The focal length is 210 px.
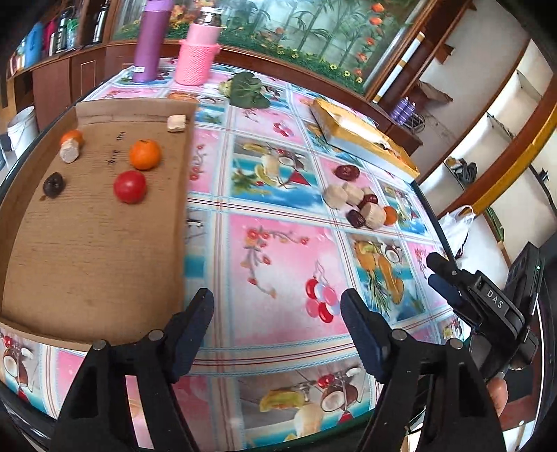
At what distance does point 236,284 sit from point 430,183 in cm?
155.0

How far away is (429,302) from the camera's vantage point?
0.846 ft

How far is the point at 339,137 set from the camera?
14.79 inches

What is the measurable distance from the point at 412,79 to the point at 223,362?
6.134 feet

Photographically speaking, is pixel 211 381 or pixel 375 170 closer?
pixel 211 381

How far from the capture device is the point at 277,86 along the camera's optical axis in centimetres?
47.9

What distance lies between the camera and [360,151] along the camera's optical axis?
1.330 ft

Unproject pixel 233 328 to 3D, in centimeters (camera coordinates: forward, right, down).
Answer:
(15.1, -3.4, 7.3)

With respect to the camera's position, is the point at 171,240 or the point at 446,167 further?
the point at 446,167

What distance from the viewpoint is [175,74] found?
329mm

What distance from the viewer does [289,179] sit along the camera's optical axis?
0.917 feet

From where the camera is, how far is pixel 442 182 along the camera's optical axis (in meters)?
1.14

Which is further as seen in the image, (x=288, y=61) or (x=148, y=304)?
(x=288, y=61)

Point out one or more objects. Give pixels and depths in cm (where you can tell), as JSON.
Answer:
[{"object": "red tomato", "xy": [130, 187], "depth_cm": 15.1}, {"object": "dark fruit", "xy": [53, 184]}, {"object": "pink knitted flask", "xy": [197, 52]}, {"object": "cardboard tray", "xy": [87, 250]}, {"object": "purple bottle", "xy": [150, 38]}]

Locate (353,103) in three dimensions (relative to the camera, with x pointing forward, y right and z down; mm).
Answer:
(1230, 537, -920)

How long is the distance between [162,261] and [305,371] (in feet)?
0.48

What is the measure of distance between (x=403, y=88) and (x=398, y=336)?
71.48 inches

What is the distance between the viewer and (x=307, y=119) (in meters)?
0.44
